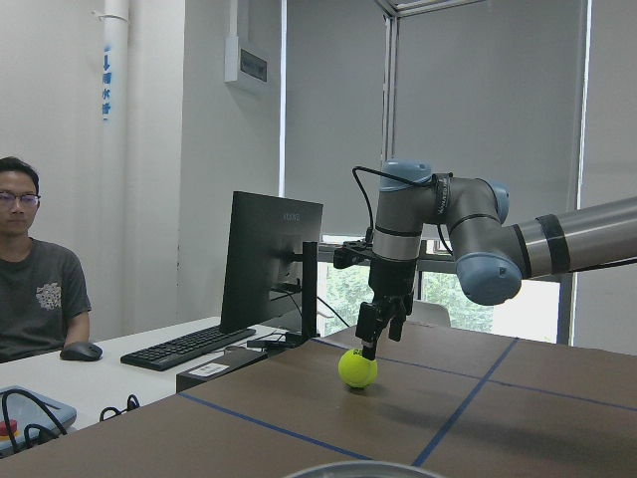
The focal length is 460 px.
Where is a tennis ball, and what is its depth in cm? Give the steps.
Location: (356, 370)
Edges: (338, 368), (376, 368)
Size in pixels = 376 − 338 = 38 px
True size ≈ 6.5 cm
Distance from the camera = focal length × true size / size in pixels = 460 × 6.5 / 38 = 78.7 cm
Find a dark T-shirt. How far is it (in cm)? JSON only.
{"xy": [43, 288], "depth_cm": 160.3}
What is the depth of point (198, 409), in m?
0.687
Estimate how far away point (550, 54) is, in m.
2.277
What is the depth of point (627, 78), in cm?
209.3
